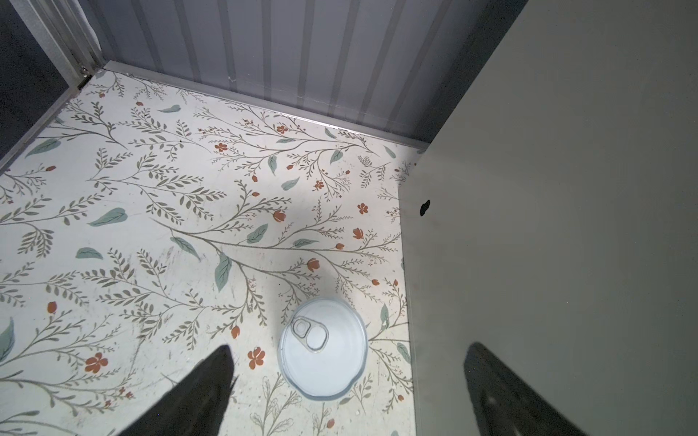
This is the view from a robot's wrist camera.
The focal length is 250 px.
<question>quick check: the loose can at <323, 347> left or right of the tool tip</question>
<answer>Left</answer>
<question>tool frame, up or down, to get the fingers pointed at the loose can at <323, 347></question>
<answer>Down</answer>
